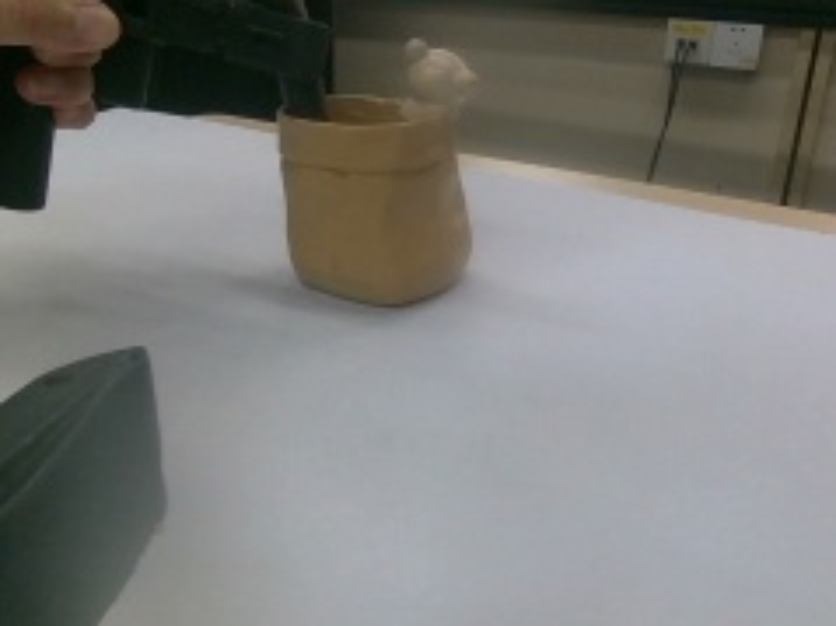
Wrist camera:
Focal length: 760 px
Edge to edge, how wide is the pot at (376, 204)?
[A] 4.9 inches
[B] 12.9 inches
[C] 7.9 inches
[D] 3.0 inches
[D]

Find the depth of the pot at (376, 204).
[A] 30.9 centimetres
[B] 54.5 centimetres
[A]

